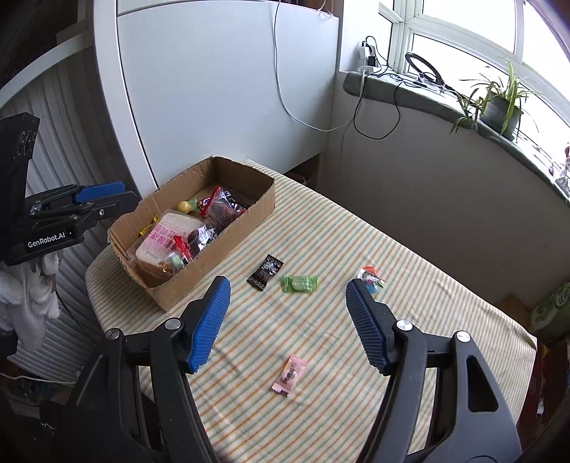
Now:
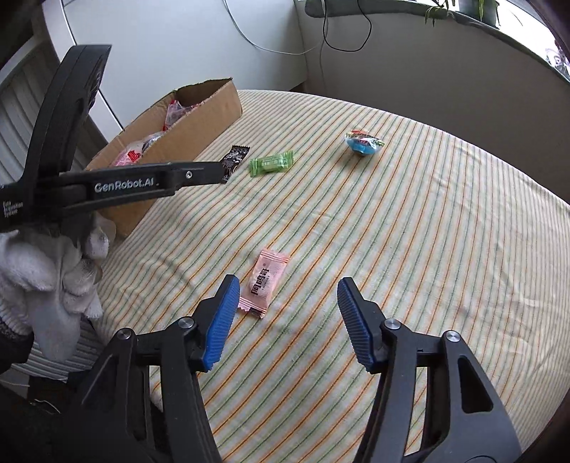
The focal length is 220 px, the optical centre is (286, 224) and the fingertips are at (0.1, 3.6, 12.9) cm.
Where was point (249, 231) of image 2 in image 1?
[281, 339]
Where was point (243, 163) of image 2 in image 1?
[276, 275]
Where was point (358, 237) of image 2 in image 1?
[350, 354]
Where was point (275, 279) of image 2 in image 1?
[298, 376]
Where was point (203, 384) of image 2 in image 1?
[244, 428]
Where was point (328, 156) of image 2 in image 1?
[341, 286]
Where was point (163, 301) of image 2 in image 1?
[213, 376]
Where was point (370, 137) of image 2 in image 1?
[375, 277]
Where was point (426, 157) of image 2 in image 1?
[410, 292]
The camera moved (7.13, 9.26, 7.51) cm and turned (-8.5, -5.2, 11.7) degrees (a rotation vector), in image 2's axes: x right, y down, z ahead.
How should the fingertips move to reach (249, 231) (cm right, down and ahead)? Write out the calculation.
Same point in image 1: (281, 339)
Lens distortion: large, but it has little effect on this depth
Corrected for the turn = (281, 339) rotated by (8.5, 5.2, -11.7) degrees = (320, 298)
Shift in x = 320 - 249 = 71 px
Pixels from centre = 320 - 286 = 34 px
Depth = (focal length × move right - pixels from centre × move ahead) / shift = (220 × 7.13 - 34 × 7.51) / 71 = (1568.6 - 255.34) / 71 = 1313.26 / 71 = 18.5 cm
Right of the camera = (x - centre x) × depth / focal length = (249 - 286) × 18.5 / 220 = -3.1 cm
Down from the camera = (y - centre y) × depth / focal length = (231 - 224) × 18.5 / 220 = 0.6 cm
Offset = (right, down, depth) - fingertips = (-3.1, 0.6, 18.5) - (0.1, 3.6, 12.9) = (-3.2, -3.0, 5.6) cm
Between the fingers? no
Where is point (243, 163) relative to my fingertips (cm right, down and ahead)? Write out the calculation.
Same point in image 1: (276, 275)
Lens distortion: small
Corrected for the turn = (276, 275) rotated by (8.5, 5.2, -11.7) degrees = (303, 241)
Shift in y = 241 - 163 = 78 px
Pixels from centre = 241 - 224 = 17 px
Depth = (focal length × move down - pixels from centre × move ahead) / shift = (220 × 9.26 - 17 × 7.51) / 78 = (2037.2 - 127.67) / 78 = 1909.53 / 78 = 24.5 cm
Right of the camera ≈ -5.0 cm
Down from the camera ≈ -7.1 cm
Offset = (right, down, depth) - fingertips = (-5.0, -7.1, 24.5) - (0.1, 3.6, 12.9) = (-5.1, -10.7, 11.6) cm
Between the fingers? no
